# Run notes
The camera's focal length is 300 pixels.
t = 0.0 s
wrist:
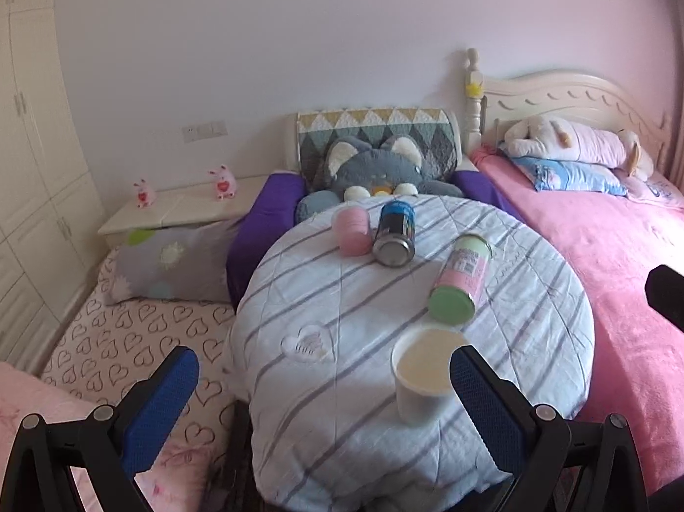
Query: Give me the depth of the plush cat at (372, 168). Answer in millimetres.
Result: 1063
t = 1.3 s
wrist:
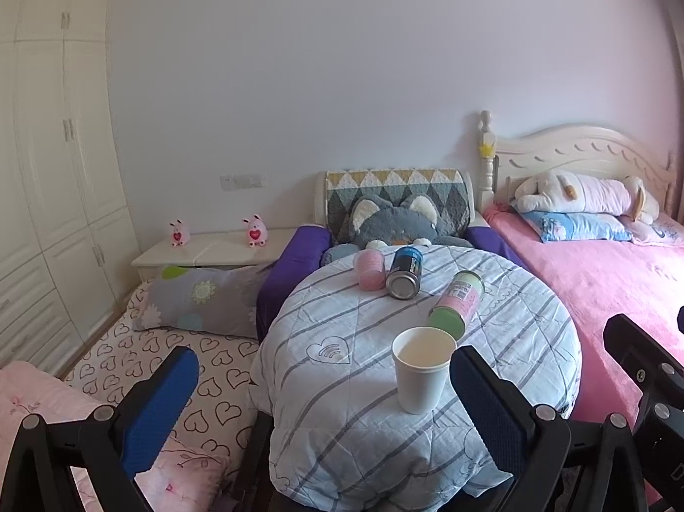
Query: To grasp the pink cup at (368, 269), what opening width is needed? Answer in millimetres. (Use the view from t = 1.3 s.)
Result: 60
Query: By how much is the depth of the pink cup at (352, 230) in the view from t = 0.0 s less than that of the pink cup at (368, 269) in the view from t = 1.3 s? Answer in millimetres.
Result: 105
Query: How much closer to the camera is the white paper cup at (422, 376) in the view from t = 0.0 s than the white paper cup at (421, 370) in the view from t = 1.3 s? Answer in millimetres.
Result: 65
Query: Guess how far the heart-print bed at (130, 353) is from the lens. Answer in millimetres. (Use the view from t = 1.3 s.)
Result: 1076
